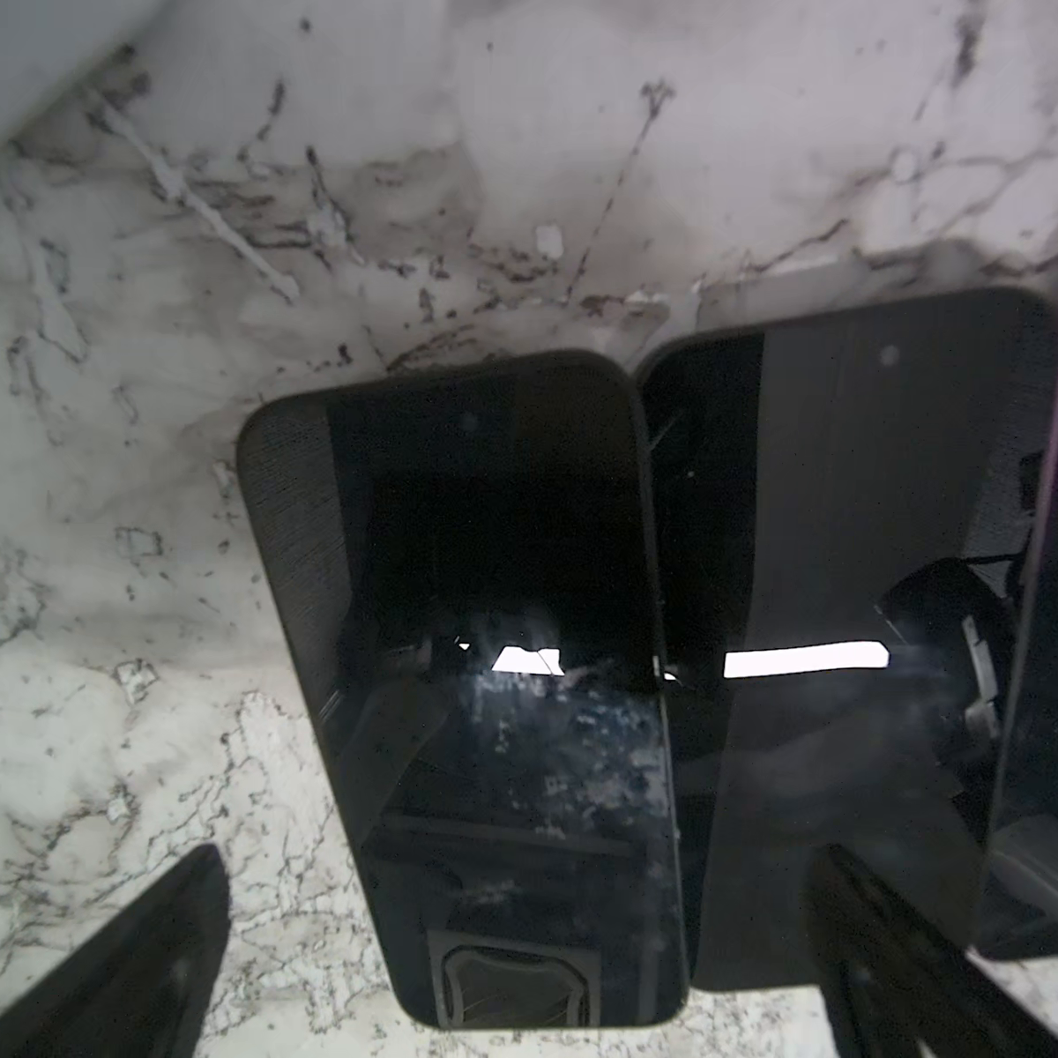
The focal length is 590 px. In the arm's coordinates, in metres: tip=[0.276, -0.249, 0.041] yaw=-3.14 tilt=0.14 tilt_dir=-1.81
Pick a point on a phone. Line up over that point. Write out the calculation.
Phone: at (449, 509)
Where the gripper would land: (502, 761)
Offset right in the picture ≈ -0.009 m
Offset up in the picture ≈ 0.050 m
Picture right, in the arm's axes = (cos(yaw), sin(yaw)) = (cos(-3.14), sin(-3.14)) = (-1.000, -0.002)
Picture up, in the arm's axes = (-sin(yaw), cos(yaw)) = (0.002, -1.000)
Move = offset right × picture right + offset up × picture up = -0.009 × (-1.000, -0.002) + 0.050 × (0.002, -1.000) = (0.009, -0.050) m
Goal = tip + move = (0.276, -0.249) + (0.009, -0.050) = (0.285, -0.299) m
Length of the move = √(0.009² + (-0.050)²) = 0.051 m
Lined up before moving (within 0.02 m)? 0.051 ≥ 0.02, so no
